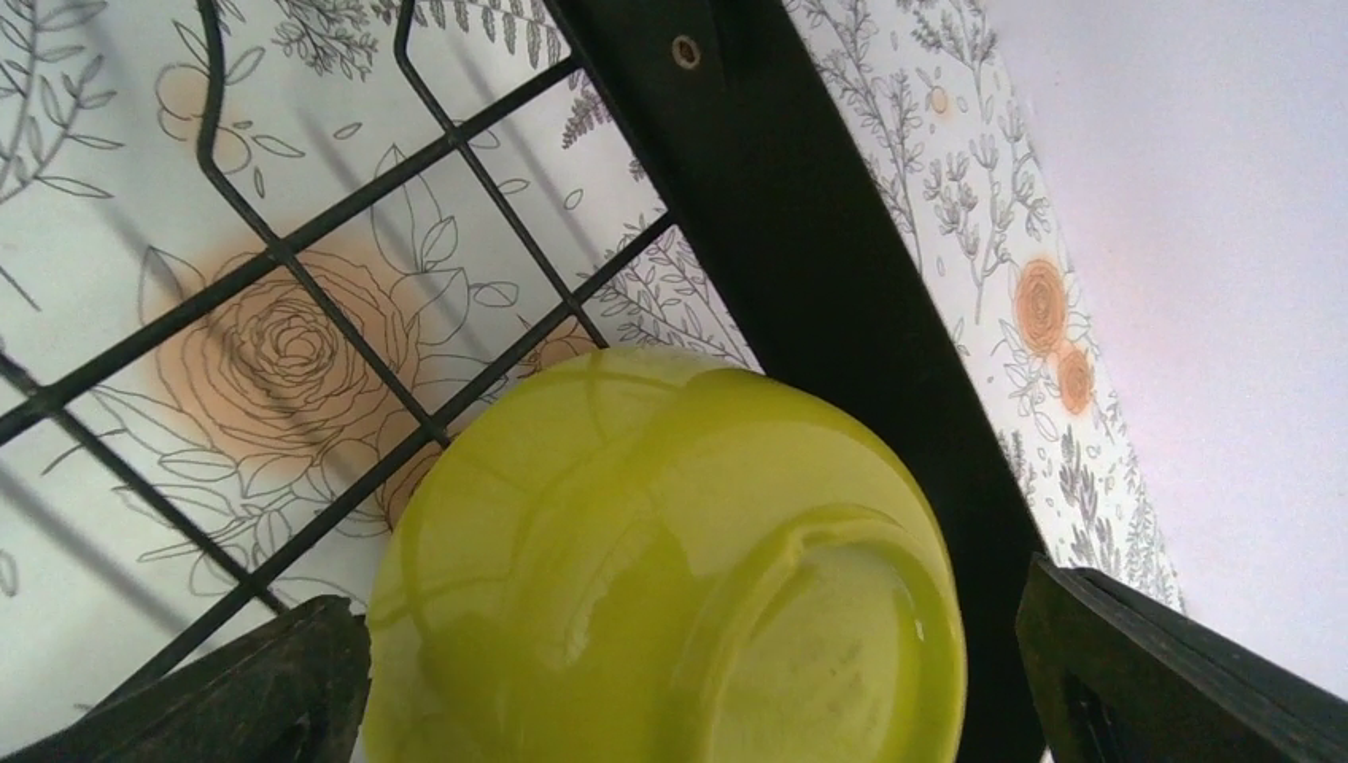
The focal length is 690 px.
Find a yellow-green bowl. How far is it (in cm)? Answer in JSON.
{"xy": [666, 584], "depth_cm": 8.4}
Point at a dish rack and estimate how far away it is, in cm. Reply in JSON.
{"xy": [700, 67], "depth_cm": 12.0}
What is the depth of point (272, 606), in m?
0.126
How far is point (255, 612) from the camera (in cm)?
12.4
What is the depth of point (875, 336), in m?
0.132
